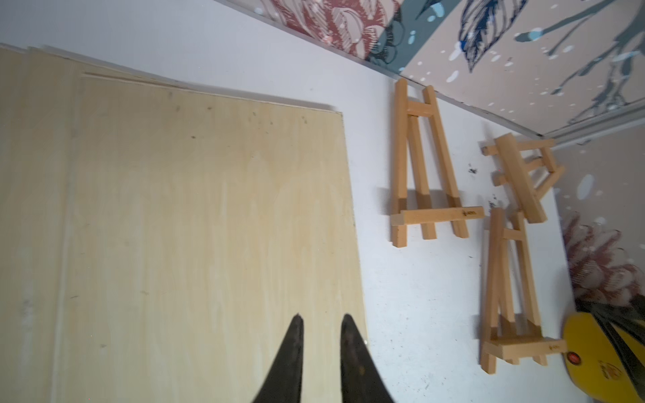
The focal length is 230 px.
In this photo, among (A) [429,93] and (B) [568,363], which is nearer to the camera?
(A) [429,93]

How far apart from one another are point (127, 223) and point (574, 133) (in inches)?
39.77

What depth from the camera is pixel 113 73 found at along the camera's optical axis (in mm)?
241

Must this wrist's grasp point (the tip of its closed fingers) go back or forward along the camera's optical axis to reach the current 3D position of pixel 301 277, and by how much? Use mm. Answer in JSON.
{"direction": "forward", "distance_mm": 187}

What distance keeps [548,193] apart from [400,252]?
1.783 ft

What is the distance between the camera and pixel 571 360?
47.6 centimetres

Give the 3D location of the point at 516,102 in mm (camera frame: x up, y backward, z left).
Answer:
(221, -565, -489)

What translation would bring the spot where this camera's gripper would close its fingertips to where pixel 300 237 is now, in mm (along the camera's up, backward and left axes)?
(2, -197, 27)

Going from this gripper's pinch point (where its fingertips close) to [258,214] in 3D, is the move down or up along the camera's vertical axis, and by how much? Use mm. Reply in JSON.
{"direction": "up", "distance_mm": 30}

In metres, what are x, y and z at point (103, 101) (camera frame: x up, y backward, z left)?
(0.092, -0.233, 0.223)

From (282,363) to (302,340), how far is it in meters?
0.02

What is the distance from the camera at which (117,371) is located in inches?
7.99

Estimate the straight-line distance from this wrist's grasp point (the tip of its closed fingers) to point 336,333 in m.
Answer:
0.22

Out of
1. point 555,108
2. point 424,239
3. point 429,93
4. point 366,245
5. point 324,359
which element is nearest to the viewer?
point 324,359

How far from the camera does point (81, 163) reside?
21.7 cm

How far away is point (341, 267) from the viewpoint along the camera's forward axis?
1.001 feet

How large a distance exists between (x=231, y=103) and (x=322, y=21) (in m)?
0.23

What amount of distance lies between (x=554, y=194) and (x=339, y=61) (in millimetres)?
751

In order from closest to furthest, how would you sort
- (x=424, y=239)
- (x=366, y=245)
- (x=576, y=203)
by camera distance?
(x=366, y=245), (x=424, y=239), (x=576, y=203)

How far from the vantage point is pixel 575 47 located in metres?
0.42

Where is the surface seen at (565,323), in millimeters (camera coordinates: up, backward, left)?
(-273, -521, -562)

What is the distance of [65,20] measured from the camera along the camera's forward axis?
24.9 cm

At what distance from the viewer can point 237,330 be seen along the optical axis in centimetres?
24.6

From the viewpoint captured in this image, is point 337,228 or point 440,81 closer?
point 337,228

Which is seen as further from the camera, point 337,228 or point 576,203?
point 576,203

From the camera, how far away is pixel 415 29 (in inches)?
15.65

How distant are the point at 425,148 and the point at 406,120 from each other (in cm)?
8.1
